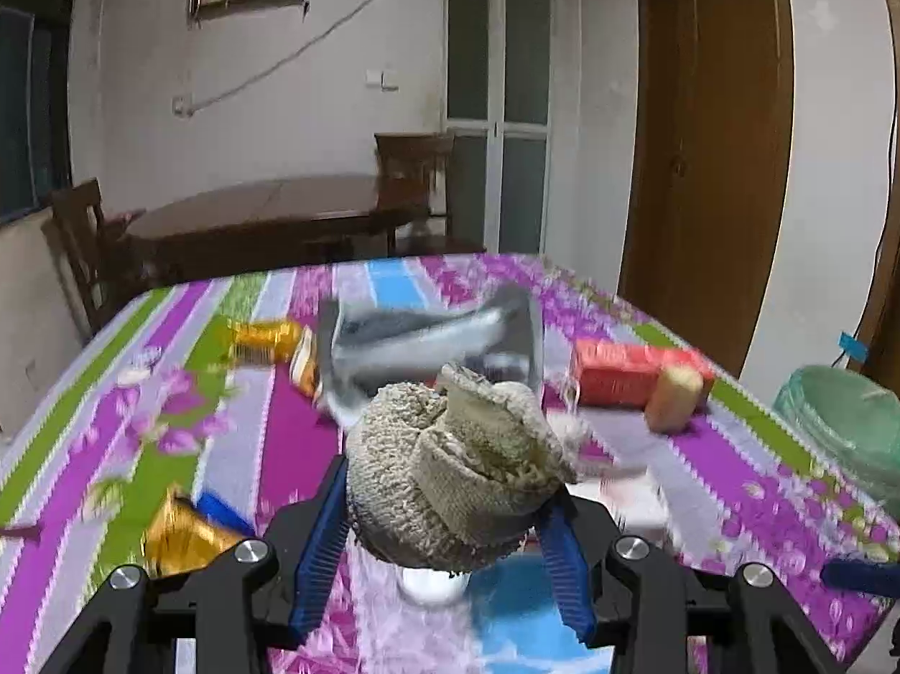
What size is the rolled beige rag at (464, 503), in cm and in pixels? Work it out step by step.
Real size ≈ 4.3 cm
Opposite edges: (429, 387), (484, 566)
Size in pixels = √((484 − 429)² + (566 − 387)²) = 187 px
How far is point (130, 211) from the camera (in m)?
1.785
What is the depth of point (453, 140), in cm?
204.2
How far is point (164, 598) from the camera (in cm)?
6.1
